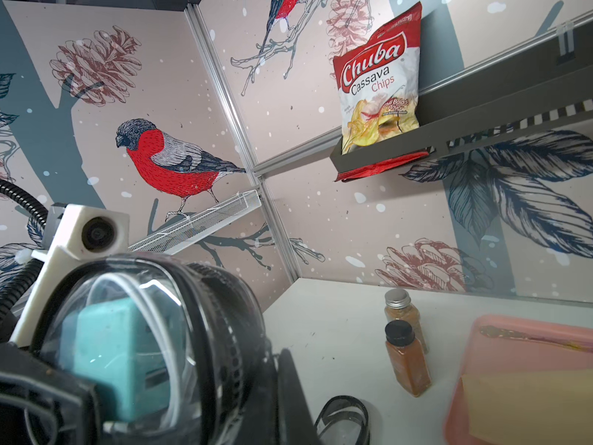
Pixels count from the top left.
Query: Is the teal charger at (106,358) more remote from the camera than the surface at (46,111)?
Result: no
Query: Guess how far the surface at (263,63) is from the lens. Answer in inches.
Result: Roughly 28 in.
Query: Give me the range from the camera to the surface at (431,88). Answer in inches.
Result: Approximately 19 in.
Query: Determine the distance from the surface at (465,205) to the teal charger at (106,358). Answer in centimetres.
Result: Straight line: 66 cm.
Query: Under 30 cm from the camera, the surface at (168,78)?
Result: no
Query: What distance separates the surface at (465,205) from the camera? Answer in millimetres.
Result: Somewhere near 573 mm.
